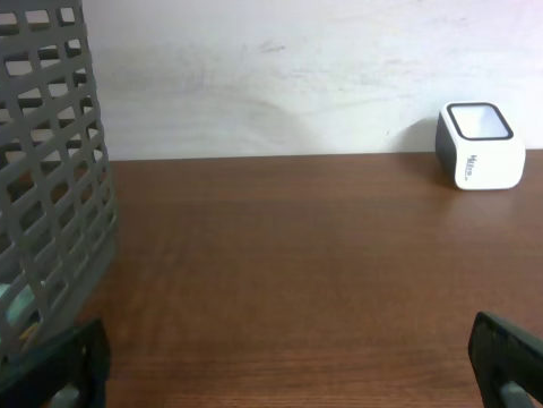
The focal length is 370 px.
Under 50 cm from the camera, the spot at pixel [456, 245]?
Yes.

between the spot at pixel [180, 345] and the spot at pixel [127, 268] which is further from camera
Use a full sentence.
Between the spot at pixel [180, 345] and the spot at pixel [127, 268], the object deeper in the scene is the spot at pixel [127, 268].

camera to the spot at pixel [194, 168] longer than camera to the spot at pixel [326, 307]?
Yes.

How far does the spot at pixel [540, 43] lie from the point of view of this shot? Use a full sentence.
The z-distance from the camera to the spot at pixel [540, 43] is 51.3 cm.

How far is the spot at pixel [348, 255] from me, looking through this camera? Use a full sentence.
In camera coordinates, the spot at pixel [348, 255] has a depth of 38.5 cm.

